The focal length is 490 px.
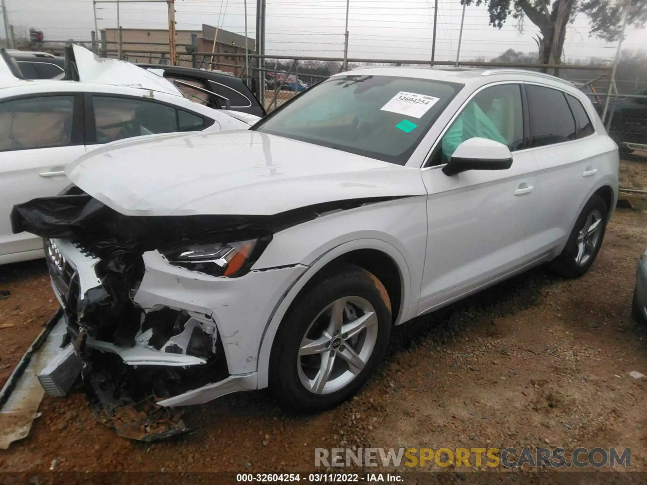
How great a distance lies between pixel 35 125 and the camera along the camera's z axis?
12.3 ft

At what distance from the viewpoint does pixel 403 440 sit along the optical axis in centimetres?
243

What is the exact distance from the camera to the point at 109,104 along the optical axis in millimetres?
4090

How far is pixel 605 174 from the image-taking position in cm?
417

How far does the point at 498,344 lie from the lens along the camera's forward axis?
132 inches

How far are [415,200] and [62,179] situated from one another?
107 inches

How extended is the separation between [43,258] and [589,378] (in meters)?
4.09

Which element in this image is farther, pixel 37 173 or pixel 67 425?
pixel 37 173

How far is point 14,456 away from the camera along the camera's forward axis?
2176 millimetres

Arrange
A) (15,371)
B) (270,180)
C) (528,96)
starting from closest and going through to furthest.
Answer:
(270,180)
(15,371)
(528,96)

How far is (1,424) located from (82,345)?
2.05ft

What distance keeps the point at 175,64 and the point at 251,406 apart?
9571 millimetres

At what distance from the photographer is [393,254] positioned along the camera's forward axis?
250 cm

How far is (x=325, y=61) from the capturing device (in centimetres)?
949

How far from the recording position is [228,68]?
11914 millimetres

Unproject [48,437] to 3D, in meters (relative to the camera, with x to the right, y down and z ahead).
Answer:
(-1.29, 0.91, 2.30)

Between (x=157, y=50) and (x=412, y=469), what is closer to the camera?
(x=412, y=469)

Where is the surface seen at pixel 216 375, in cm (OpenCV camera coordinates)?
(-45, 56, 207)

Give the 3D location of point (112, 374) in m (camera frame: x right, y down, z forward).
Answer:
(-0.98, 0.61, 2.28)

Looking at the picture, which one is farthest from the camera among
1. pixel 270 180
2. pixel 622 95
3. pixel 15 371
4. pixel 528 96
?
pixel 622 95

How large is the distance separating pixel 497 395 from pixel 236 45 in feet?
36.8

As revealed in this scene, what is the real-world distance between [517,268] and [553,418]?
1.15 metres

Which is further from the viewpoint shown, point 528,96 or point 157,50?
point 157,50
